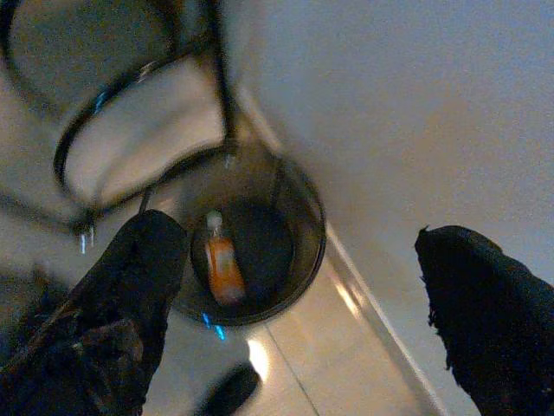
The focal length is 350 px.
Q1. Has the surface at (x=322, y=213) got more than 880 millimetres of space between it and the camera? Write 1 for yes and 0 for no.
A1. 0

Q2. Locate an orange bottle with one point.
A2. (x=222, y=264)

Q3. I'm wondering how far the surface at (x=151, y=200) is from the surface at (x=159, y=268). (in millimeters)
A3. 636 millimetres

